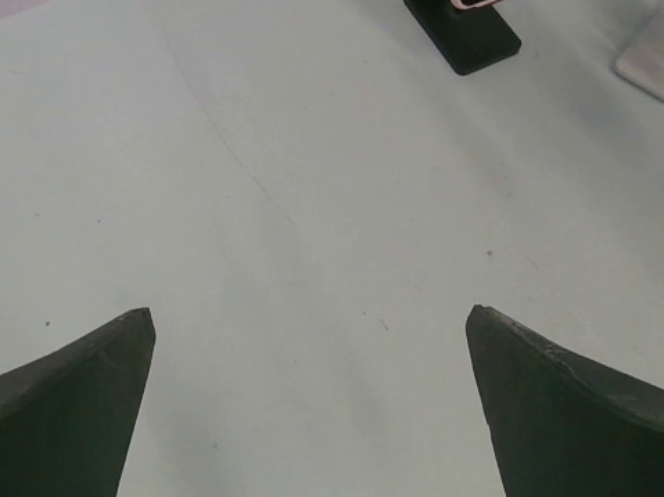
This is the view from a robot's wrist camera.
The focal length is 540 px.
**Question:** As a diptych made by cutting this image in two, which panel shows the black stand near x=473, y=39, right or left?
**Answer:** right

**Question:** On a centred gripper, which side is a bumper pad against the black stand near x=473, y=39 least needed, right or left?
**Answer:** left

